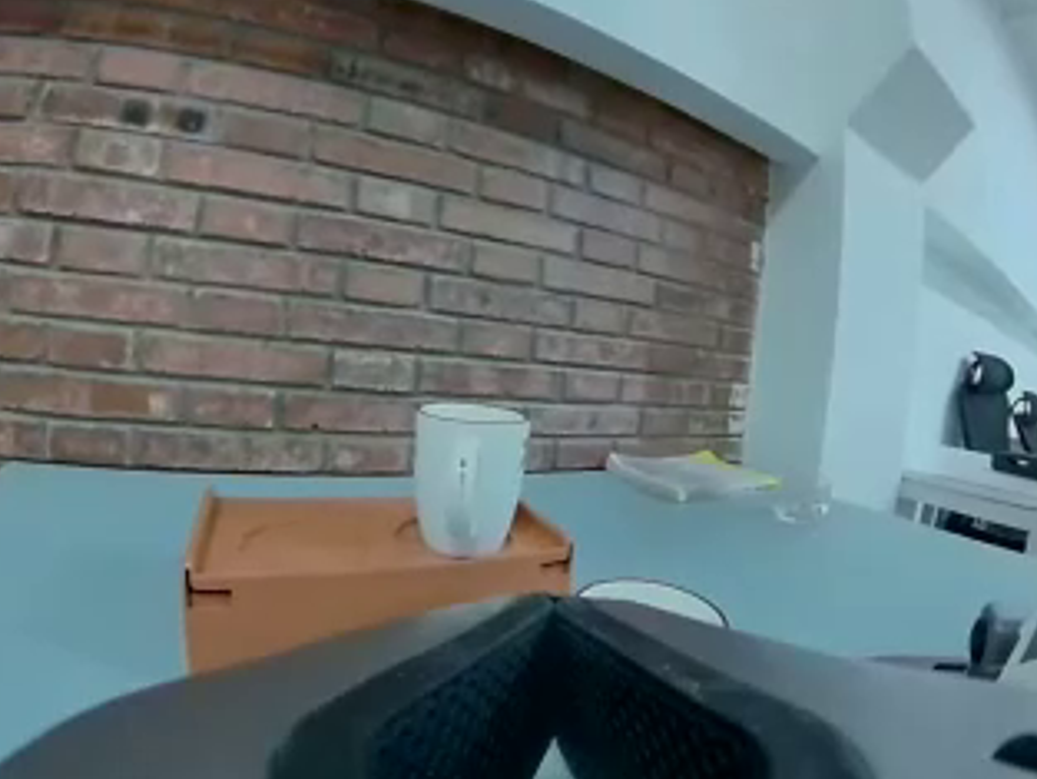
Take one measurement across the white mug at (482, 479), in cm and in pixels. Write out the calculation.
Real size ≈ 6.7 cm
Endpoints: (415, 479), (521, 479)
Apparent size = 521 - 415 = 106 px
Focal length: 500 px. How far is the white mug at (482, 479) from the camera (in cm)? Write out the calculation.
Distance = focal length · real size / apparent size = 500 · 6.7 / 106 = 31.6 cm
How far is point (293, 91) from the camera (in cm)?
57.0
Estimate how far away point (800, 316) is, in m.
0.94
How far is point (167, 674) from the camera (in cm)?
22.4
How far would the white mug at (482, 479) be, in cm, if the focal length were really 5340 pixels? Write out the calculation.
Distance = focal length · real size / apparent size = 5340 · 6.7 / 106 = 337.5 cm
